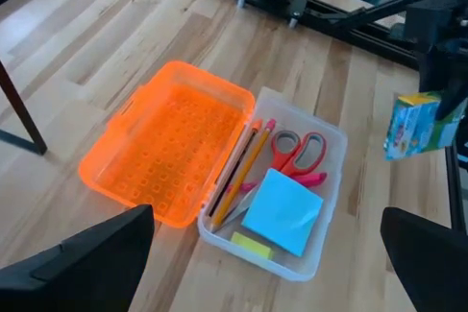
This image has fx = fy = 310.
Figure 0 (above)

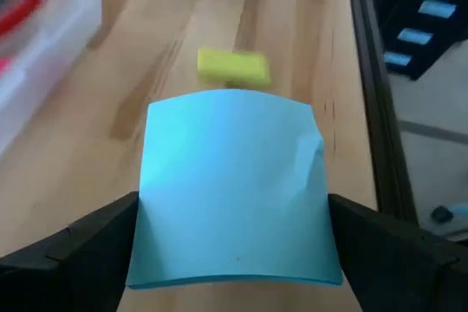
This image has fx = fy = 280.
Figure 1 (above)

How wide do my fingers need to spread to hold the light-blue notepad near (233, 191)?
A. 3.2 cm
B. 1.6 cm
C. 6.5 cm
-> C. 6.5 cm
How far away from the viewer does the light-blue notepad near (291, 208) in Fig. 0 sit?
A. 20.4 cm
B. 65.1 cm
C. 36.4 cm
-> C. 36.4 cm
